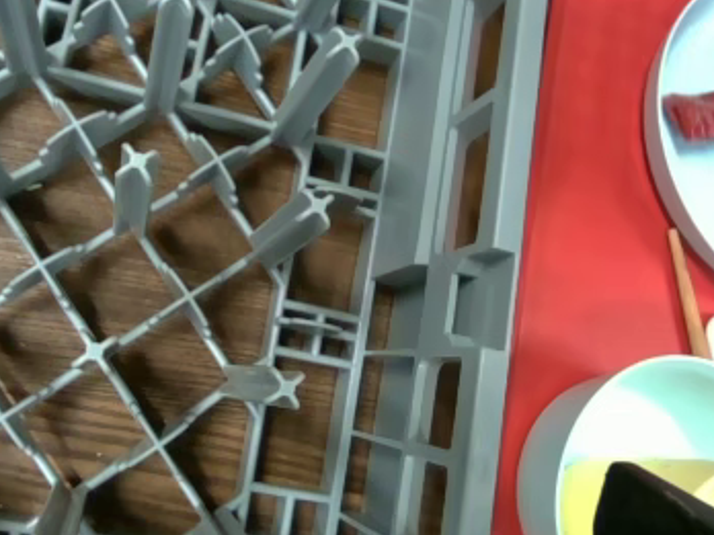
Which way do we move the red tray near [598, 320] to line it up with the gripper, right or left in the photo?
left

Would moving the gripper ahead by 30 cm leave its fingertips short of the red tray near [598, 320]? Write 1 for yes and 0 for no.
0

